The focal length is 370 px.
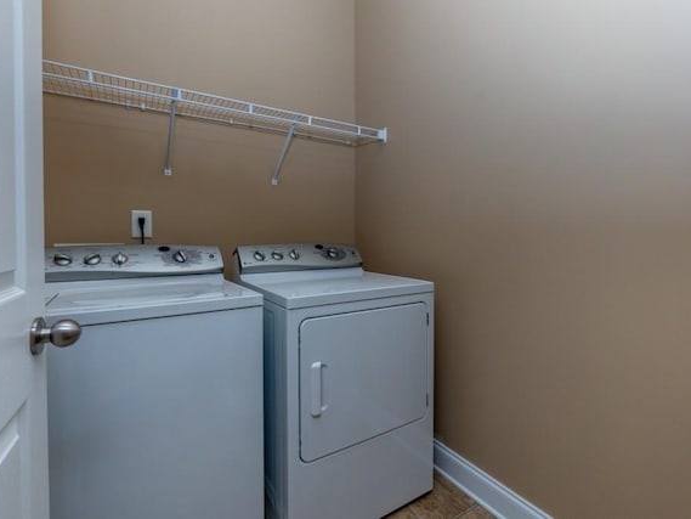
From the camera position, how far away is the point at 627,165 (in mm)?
1123

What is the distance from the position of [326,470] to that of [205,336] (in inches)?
26.3

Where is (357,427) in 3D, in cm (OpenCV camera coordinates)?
(4, 63, 138)

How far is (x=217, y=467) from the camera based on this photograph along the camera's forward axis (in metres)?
1.16

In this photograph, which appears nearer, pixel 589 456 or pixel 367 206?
pixel 589 456

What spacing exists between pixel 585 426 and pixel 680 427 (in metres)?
0.25

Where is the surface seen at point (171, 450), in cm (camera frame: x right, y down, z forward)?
(-52, 57, 108)

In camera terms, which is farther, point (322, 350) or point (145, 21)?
point (145, 21)

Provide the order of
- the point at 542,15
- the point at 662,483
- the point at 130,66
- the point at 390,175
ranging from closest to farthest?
1. the point at 662,483
2. the point at 542,15
3. the point at 130,66
4. the point at 390,175

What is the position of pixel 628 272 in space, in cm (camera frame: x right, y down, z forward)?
(85, 4, 113)

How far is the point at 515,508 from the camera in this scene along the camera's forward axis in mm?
1435

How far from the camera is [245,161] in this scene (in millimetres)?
1919

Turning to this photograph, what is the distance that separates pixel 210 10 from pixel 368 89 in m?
0.92

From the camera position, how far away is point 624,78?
1122 mm

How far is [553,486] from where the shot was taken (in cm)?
133

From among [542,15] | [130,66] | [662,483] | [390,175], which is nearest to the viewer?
[662,483]

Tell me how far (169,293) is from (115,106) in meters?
0.97

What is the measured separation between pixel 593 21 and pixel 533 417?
53.4 inches

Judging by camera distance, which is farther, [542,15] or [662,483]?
[542,15]

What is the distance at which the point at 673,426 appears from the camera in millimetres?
1064

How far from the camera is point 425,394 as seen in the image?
5.21 ft

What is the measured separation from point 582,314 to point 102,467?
1.52 m

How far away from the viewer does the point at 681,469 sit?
105cm
